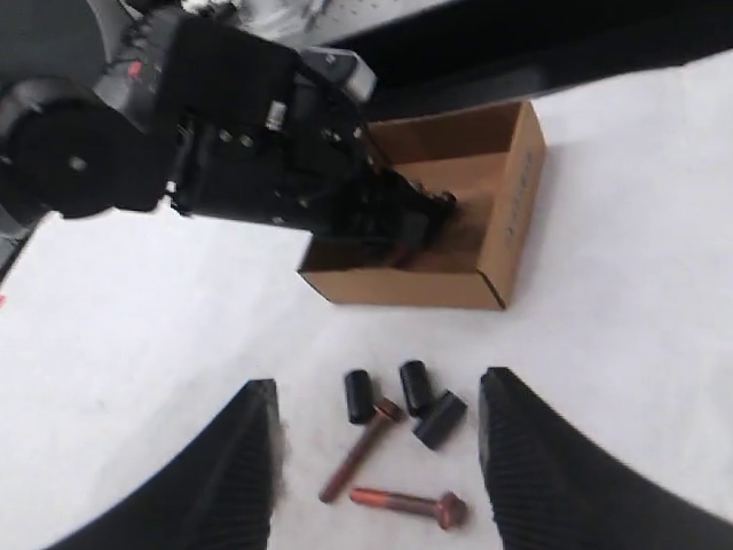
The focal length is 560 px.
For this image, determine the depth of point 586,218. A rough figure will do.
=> About 39 centimetres
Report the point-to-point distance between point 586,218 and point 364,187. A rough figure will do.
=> About 16 centimetres
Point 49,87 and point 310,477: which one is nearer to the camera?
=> Point 49,87
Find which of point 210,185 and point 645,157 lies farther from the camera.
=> Point 645,157
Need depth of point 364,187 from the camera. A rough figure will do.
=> About 35 centimetres
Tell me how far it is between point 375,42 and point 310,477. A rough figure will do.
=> About 41 centimetres
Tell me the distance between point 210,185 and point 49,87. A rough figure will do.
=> About 8 centimetres
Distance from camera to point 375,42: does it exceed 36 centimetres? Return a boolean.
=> True
